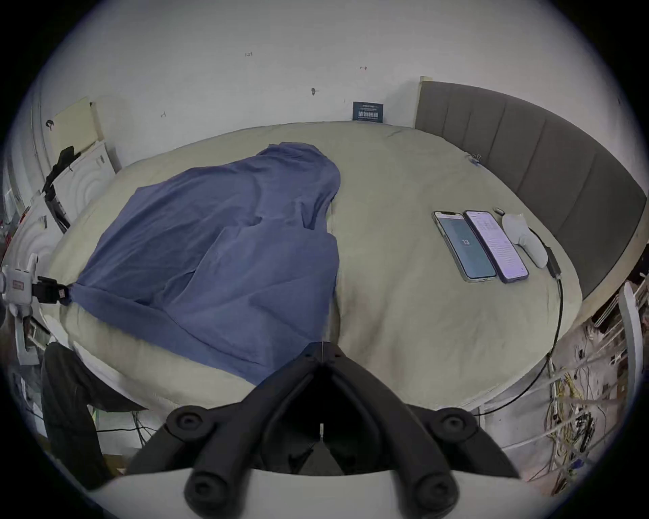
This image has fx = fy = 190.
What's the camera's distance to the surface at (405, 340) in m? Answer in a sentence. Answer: From the viewpoint of this photo, the surface at (405, 340) is 0.173 metres away.
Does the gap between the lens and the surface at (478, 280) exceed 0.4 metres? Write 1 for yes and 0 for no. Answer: 0
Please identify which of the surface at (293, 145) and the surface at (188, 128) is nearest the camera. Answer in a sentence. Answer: Between the surface at (293, 145) and the surface at (188, 128), the one closer to the camera is the surface at (293, 145).
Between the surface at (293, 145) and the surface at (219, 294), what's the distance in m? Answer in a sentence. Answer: In the real scene, the surface at (293, 145) and the surface at (219, 294) are separated by 0.384 metres, point to point.
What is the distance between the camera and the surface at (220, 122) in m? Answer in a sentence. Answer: The depth at the surface at (220, 122) is 0.838 metres.
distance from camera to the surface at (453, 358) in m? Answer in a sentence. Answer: The surface at (453, 358) lies at roughly 0.156 metres from the camera.
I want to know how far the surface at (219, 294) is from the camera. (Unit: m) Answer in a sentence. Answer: The estimated depth of the surface at (219, 294) from the camera is 0.186 metres.
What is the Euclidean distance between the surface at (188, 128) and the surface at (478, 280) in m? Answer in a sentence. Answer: Taking depth into account, the surface at (188, 128) and the surface at (478, 280) are 1.495 metres apart.
